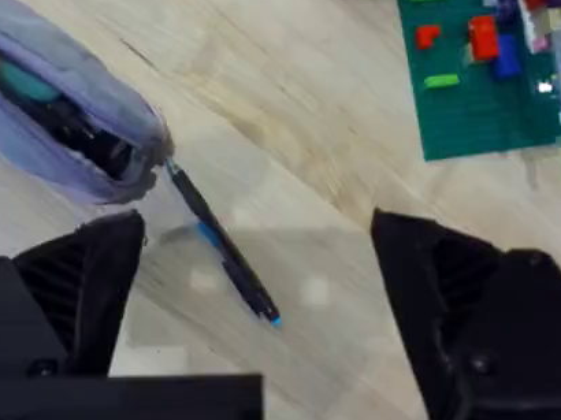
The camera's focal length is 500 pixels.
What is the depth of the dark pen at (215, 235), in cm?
36.4
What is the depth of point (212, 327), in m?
0.362
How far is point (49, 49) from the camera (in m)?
0.271
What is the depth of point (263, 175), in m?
0.376
